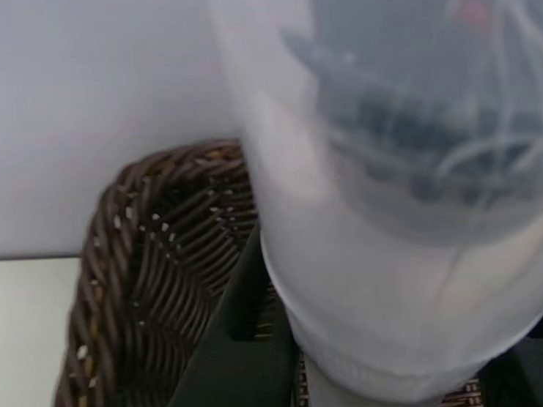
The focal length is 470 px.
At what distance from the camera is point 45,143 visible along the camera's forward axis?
0.198 meters

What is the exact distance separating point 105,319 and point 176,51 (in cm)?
8.6

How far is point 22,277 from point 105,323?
0.497ft

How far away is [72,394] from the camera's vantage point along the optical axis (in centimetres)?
13.8

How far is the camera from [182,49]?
15.9 centimetres

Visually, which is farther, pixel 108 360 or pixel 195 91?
pixel 195 91

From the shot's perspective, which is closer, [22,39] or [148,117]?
[22,39]

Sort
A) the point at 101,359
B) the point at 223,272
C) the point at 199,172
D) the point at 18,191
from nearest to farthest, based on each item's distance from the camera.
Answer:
the point at 101,359
the point at 199,172
the point at 223,272
the point at 18,191

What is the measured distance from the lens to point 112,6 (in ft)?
0.477

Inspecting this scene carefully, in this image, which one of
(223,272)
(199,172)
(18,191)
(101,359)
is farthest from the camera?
(18,191)

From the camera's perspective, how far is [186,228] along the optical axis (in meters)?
0.181

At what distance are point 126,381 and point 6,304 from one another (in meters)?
0.152

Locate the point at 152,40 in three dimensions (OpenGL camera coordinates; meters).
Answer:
(-0.036, 0.051, -0.156)

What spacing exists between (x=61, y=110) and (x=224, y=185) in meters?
0.065

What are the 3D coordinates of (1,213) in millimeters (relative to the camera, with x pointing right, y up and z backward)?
(-126, -5, -243)

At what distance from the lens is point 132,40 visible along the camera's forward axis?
15.6 centimetres

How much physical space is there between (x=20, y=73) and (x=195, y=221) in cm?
7.5

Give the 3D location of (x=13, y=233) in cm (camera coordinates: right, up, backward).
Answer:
(-13.0, -1.6, -26.1)

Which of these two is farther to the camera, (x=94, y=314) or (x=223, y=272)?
(x=223, y=272)

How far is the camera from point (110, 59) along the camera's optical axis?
0.534 feet

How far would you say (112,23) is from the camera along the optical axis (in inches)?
5.93

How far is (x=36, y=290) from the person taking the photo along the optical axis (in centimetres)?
26.8
